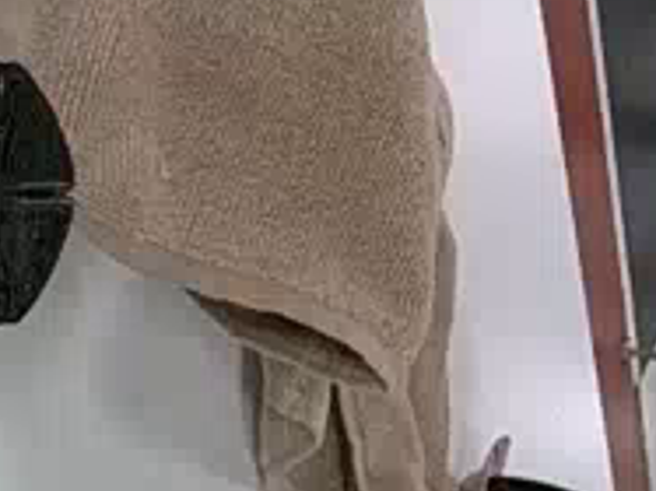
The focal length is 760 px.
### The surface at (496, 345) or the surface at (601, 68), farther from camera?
The surface at (601, 68)

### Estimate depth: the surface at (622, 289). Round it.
3.4 m

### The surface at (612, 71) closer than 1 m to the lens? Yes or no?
No

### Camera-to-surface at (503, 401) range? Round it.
0.6 m

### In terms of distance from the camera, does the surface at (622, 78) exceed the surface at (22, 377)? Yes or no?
Yes

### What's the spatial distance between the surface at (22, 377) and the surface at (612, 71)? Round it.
3.2 m

